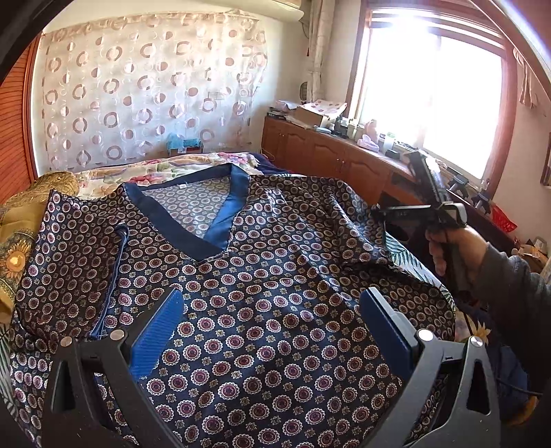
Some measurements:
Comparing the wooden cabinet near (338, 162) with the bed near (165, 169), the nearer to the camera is the bed.
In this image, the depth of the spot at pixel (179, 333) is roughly 0.17 metres.
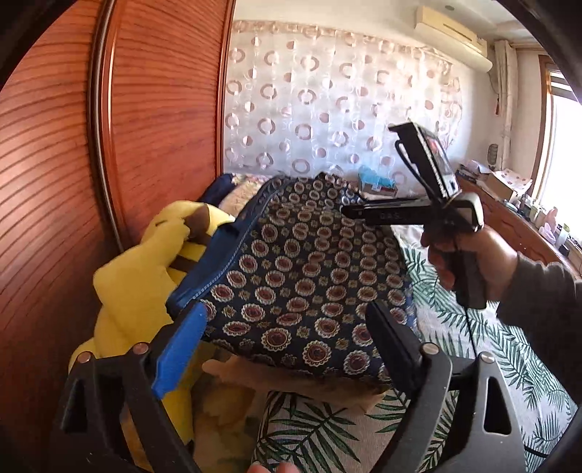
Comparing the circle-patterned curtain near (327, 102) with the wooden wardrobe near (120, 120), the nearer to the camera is the wooden wardrobe.
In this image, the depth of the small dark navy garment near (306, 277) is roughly 0.16 metres.
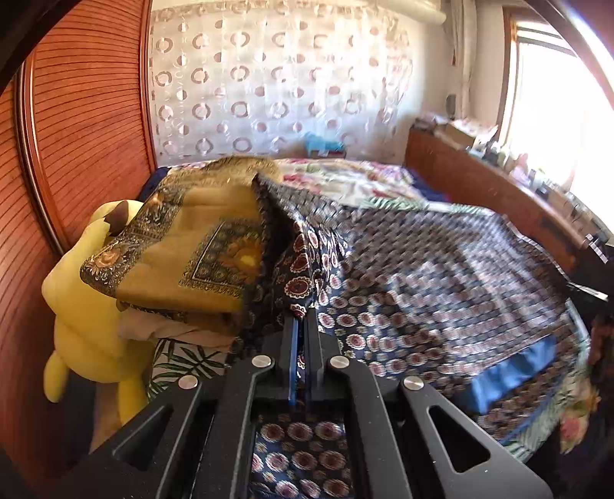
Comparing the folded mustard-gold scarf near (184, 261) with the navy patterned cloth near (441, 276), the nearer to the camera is the folded mustard-gold scarf.
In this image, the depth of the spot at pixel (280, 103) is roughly 1.58 metres.
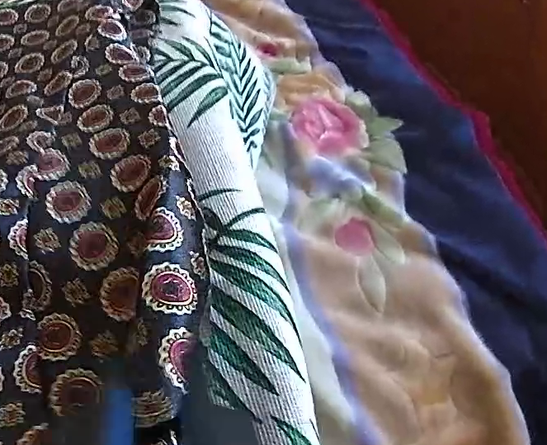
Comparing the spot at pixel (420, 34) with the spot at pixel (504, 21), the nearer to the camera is the spot at pixel (504, 21).
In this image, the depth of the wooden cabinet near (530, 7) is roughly 1.08 metres.
